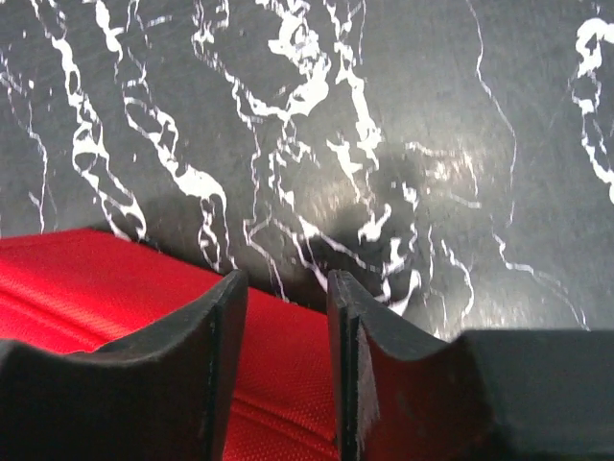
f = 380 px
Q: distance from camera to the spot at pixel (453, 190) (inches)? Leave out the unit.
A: 7.5
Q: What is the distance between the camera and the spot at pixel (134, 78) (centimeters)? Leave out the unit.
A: 22.0
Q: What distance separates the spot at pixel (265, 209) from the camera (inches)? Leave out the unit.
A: 8.3
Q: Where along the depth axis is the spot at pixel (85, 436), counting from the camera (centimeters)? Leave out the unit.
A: 4.4
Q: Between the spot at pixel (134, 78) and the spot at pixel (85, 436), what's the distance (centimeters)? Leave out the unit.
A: 22.3
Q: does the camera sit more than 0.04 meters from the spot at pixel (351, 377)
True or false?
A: true
